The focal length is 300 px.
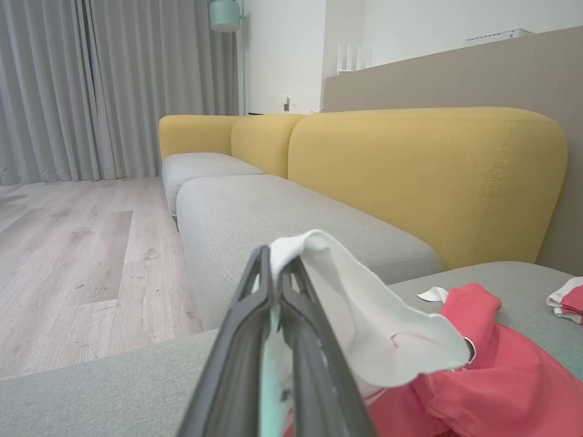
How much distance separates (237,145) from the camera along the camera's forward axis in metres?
2.491

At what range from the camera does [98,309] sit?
3.189 feet

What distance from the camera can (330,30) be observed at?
1.761 m

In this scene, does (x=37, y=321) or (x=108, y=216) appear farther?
(x=108, y=216)

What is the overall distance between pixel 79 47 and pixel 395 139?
3.280m

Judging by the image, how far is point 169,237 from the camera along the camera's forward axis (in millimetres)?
1621

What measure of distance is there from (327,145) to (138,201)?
1741mm

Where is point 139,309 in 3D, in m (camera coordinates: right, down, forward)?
(-0.529, 0.319, 0.985)

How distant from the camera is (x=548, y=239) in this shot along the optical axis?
2.784 feet

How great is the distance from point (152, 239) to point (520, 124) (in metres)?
1.594

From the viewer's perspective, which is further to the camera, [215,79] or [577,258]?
[215,79]

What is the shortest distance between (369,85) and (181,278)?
4.121 ft

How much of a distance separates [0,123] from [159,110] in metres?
1.489

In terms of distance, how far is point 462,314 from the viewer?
1.206ft

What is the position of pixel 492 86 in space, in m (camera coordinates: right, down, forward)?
(0.630, -0.416, 0.965)

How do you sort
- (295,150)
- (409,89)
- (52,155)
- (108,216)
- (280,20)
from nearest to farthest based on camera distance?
(409,89), (295,150), (108,216), (280,20), (52,155)

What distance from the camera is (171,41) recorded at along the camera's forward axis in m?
3.042

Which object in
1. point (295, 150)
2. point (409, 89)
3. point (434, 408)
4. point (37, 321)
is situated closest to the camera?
point (434, 408)

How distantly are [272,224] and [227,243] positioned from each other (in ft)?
0.447

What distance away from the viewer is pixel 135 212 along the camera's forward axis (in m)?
2.037

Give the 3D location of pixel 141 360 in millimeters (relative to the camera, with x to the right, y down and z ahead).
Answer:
(-170, 162, 318)

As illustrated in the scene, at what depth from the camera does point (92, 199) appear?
7.586 ft

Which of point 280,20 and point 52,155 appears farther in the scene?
point 52,155
